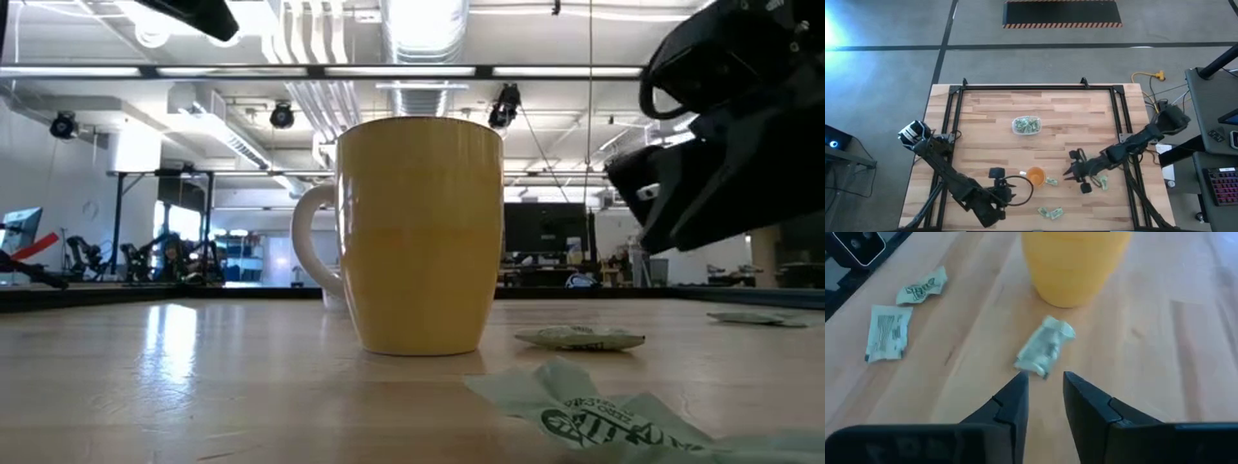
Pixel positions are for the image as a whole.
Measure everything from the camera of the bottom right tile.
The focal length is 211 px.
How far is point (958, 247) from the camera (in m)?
0.258
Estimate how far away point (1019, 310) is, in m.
0.201
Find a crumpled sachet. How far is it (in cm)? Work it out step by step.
Pixel: (1047, 348)
Endpoints: (1029, 337), (1058, 357)
Apparent span = √((1058 − 1029)² + (357 − 337)²) = 35 px
Physical span ≈ 2.9 cm
Depth = focal length × physical span ÷ apparent span = 211 × 2.9 ÷ 35 = 17.5 cm
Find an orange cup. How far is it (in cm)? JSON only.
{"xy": [1073, 262], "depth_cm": 14.6}
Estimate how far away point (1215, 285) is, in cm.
21.4
